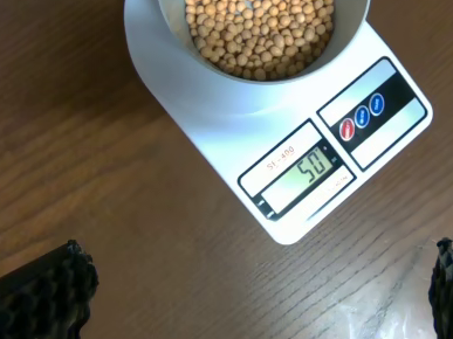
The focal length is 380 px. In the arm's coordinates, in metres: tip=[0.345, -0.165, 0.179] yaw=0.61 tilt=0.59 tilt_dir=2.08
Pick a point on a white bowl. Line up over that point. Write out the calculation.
White bowl: at (261, 8)
Where the gripper would land: (247, 217)
Offset right in the picture ≈ 0.006 m
Offset up in the picture ≈ 0.135 m
Picture right, in the arm's axes = (cos(yaw), sin(yaw)) = (cos(0.61), sin(0.61)) = (0.820, 0.573)
Picture up, in the arm's axes = (-sin(yaw), cos(yaw)) = (-0.573, 0.820)
Move = offset right × picture right + offset up × picture up = 0.006 × (0.820, 0.573) + 0.135 × (-0.573, 0.820) = (-0.072, 0.114) m
New position = tip + move = (0.345, -0.165) + (-0.072, 0.114) = (0.273, -0.051) m
Length of the move = √((-0.072)² + 0.114²) = 0.135 m
Already lined up (within 0.02 m)? 0.135 ≥ 0.02, so no
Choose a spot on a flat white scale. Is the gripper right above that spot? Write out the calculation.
Flat white scale: at (324, 165)
Where the gripper would land: (247, 217)
Offset right in the picture ≈ 0.054 m
Offset up in the picture ≈ 0.038 m
Picture right, in the arm's axes = (cos(yaw), sin(yaw)) = (cos(0.61), sin(0.61)) = (0.820, 0.573)
Picture up, in the arm's axes = (-sin(yaw), cos(yaw)) = (-0.573, 0.820)
Move = offset right × picture right + offset up × picture up = 0.054 × (0.820, 0.573) + 0.038 × (-0.573, 0.820) = (0.023, 0.062) m
New position = tip + move = (0.345, -0.165) + (0.023, 0.062) = (0.368, -0.103) m
Length of the move = √(0.023² + 0.062²) = 0.066 m
Lined up (within 0.02 m)? 0.066 ≥ 0.02, so no
